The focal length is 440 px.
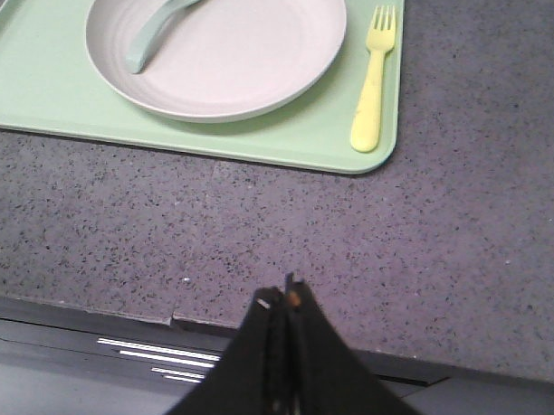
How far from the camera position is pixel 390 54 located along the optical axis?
0.396m

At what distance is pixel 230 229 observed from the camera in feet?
1.065

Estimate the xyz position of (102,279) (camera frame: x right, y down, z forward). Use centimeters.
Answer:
(-12.0, 5.0, 31.0)

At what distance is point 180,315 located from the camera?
0.977ft

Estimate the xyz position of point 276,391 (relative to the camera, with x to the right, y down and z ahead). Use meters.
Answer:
(0.000, 0.032, 0.078)

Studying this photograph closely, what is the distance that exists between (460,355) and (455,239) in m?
0.079

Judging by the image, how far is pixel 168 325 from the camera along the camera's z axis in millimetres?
300

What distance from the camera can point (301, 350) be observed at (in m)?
0.083

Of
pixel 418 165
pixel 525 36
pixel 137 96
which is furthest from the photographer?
pixel 525 36

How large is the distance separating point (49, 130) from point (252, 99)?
0.539 ft

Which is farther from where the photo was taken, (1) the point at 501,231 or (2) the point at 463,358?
(1) the point at 501,231

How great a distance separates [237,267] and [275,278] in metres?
0.028

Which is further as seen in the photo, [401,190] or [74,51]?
[74,51]

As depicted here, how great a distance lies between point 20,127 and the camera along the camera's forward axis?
35.8cm

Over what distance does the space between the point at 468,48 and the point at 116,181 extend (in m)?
0.325

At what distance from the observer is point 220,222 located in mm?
328

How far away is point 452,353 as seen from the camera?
0.282 m

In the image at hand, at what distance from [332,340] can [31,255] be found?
11.76 inches

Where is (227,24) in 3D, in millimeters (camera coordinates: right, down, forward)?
(-46, -172, 418)

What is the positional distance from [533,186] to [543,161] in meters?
0.026

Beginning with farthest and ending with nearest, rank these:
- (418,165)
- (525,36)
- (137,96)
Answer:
1. (525,36)
2. (137,96)
3. (418,165)

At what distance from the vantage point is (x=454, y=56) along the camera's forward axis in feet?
1.302

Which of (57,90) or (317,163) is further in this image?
(57,90)
